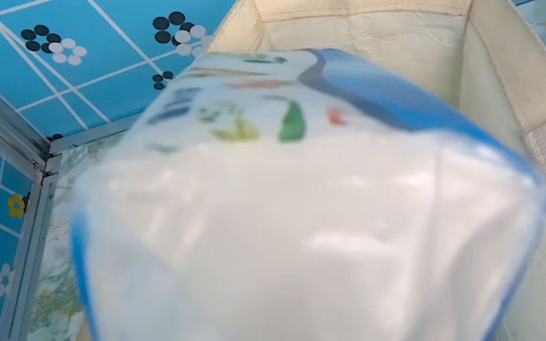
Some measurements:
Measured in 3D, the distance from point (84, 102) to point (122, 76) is 8 cm.
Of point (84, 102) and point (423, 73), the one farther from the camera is point (84, 102).
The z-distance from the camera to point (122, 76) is 62 cm.
